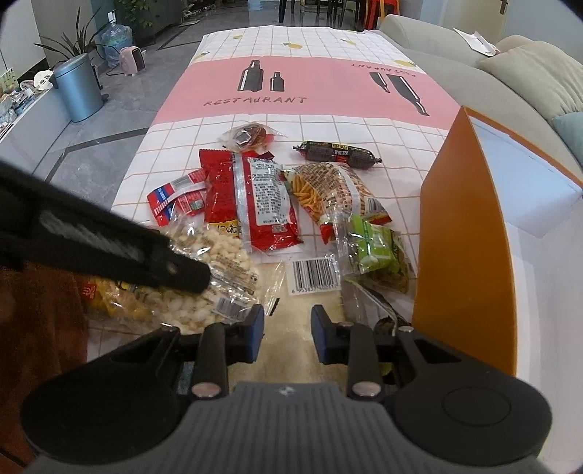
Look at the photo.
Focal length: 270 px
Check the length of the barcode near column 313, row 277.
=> It's 3.9 cm long.
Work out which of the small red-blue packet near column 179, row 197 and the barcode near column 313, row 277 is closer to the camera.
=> The barcode is closer to the camera.
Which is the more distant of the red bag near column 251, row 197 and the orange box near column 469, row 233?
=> It would be the red bag.
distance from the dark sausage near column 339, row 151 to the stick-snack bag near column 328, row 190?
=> About 7.8 cm.
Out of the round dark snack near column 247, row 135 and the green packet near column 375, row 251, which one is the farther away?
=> The round dark snack, I'd say.
